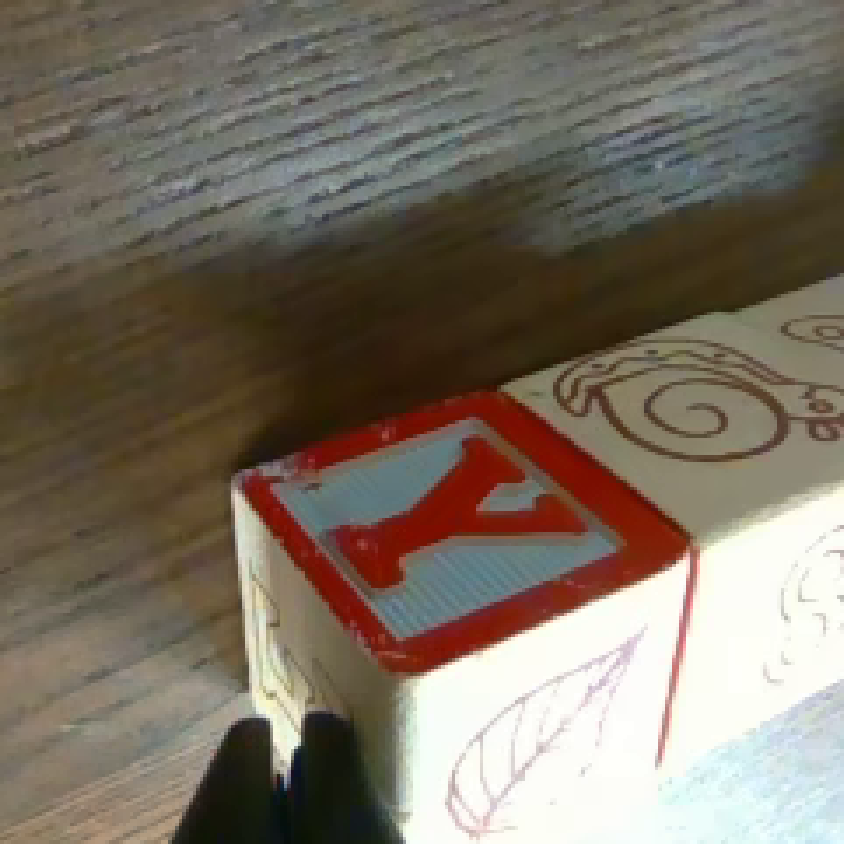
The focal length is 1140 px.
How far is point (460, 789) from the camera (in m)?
0.093
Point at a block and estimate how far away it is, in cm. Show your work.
Position in the image: (460, 569)
Opposite edges: (375, 427), (579, 835)
Size in pixels = sqrt((579 - 375)^2 + (835 - 427)^2) = 456 px
Actual size: about 4.1 cm
Depth = focal length * actual size / size in pixels = 1140 * 4.1 / 456 = 10.2 cm
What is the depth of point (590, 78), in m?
0.106
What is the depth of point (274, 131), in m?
0.093
